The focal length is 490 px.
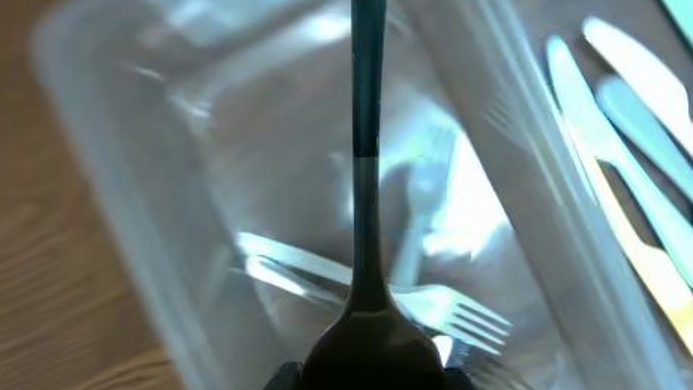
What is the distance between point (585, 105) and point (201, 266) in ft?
0.84

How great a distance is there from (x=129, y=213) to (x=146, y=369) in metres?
0.15

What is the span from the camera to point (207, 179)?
0.32 meters

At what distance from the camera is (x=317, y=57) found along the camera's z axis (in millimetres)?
310

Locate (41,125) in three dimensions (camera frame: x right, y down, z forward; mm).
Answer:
(-199, -45, 331)

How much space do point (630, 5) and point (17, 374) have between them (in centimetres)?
45.7

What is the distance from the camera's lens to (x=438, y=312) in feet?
0.98

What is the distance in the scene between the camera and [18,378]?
1.082 feet

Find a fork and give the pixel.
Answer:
(368, 120)

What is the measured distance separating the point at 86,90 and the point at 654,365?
1.139 feet

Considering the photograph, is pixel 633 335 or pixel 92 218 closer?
pixel 633 335

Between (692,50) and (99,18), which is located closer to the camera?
(99,18)

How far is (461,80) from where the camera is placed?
299 millimetres

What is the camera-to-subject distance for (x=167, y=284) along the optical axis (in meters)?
0.23

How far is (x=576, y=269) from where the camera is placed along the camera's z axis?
0.29 metres

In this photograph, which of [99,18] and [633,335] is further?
[633,335]

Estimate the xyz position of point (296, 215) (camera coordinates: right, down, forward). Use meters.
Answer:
(-0.031, 0.013, 0.310)

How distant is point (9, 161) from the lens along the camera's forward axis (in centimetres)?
33.4
